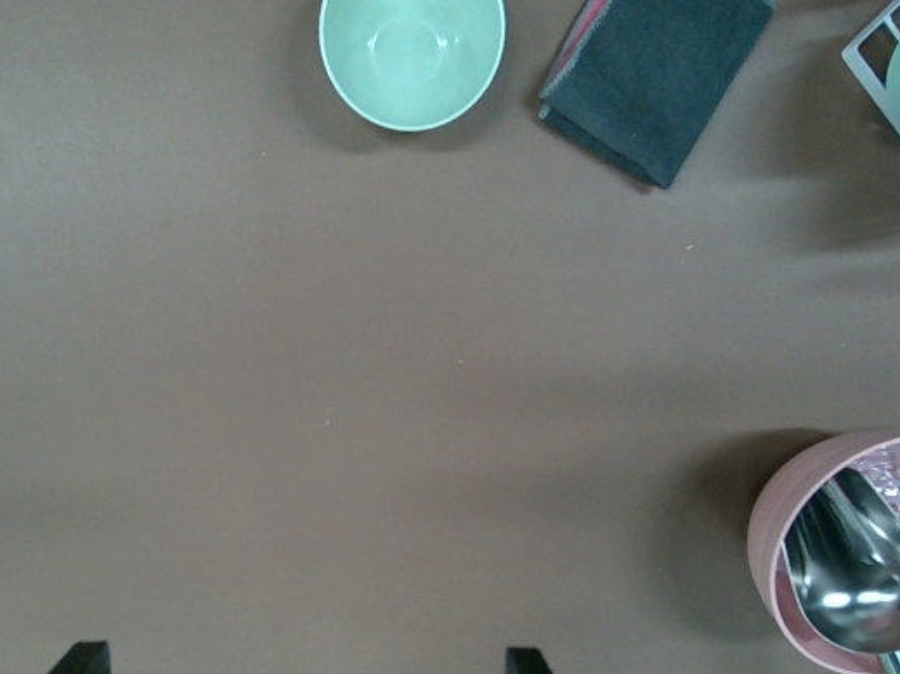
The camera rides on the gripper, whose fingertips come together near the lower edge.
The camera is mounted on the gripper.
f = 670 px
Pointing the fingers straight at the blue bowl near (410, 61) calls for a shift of 0.051 m to the right and 0.278 m up.
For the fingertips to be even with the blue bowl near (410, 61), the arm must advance 0.349 m.
